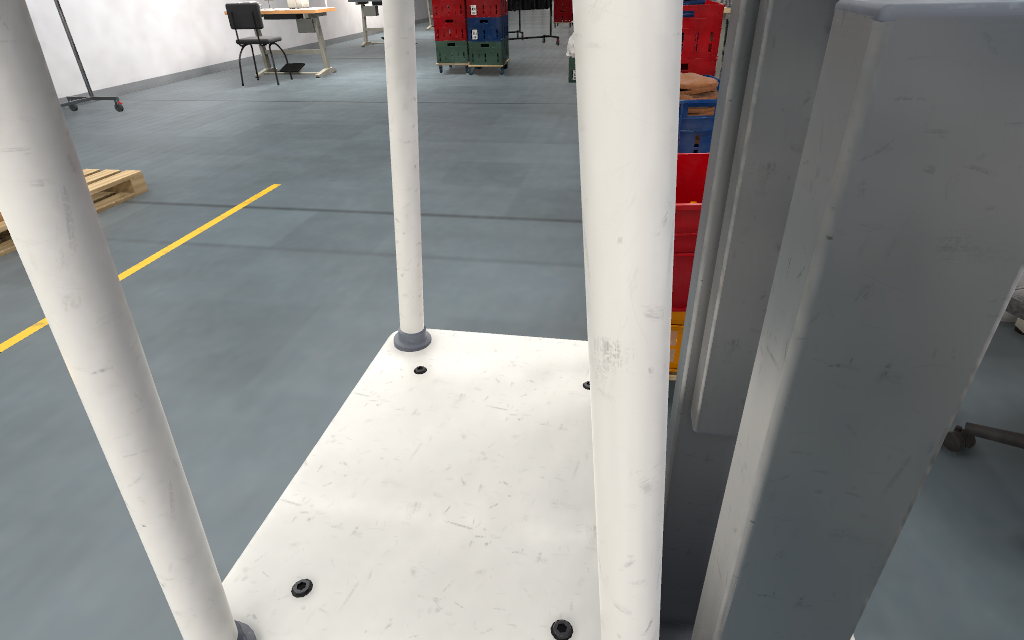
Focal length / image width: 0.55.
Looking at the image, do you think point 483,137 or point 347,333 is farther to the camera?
point 483,137

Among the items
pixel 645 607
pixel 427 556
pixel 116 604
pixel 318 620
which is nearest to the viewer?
pixel 645 607

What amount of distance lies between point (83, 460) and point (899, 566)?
1.93m

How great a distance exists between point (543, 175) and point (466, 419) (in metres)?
3.05

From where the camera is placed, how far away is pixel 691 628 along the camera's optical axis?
852 mm

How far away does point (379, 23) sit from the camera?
13.09 metres

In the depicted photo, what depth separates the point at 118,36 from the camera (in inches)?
254.41

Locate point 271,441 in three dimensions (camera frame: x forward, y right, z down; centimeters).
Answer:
(154.6, -64.0, 32.3)

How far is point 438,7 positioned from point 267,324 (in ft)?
20.29

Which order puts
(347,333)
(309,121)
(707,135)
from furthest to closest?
1. (309,121)
2. (707,135)
3. (347,333)

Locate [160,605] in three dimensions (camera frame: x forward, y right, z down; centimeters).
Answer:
(114.5, -69.3, 56.3)

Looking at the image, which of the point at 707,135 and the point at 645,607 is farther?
the point at 707,135

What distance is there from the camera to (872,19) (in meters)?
0.20

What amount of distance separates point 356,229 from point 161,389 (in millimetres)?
1302

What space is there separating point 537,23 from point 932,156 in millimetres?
16067

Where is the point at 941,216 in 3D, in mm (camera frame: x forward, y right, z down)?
(225, 166, -40)

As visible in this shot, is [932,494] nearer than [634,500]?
No

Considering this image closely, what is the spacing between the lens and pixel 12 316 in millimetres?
2173

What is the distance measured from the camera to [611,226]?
192mm

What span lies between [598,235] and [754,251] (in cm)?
36.4

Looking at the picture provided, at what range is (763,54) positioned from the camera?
0.43 metres

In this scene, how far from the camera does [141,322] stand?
2110 mm

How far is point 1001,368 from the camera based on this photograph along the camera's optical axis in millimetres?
1743
